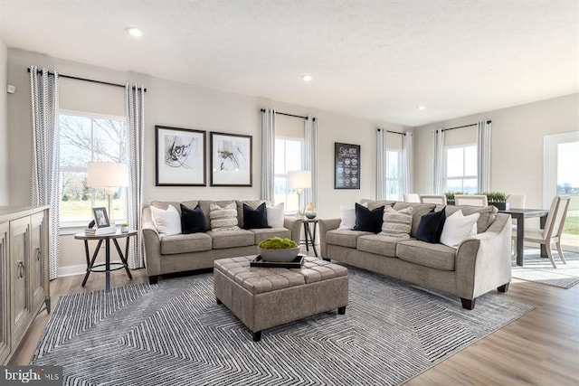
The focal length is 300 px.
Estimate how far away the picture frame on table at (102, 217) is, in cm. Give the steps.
Opposite edges: (99, 207), (103, 227)
Actual size: about 24.2 cm
Apparent size = sqrt((103 - 99)^2 + (227 - 207)^2) = 20 px
Distance = focal length * actual size / apparent size = 300 * 24.2 / 20 = 363.0 cm
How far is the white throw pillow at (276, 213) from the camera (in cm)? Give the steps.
Opposite edges: (280, 203), (280, 227)
Actual size: about 37.9 cm
Apparent size = 227 - 203 = 24 px
Distance = focal length * actual size / apparent size = 300 * 37.9 / 24 = 473.8 cm
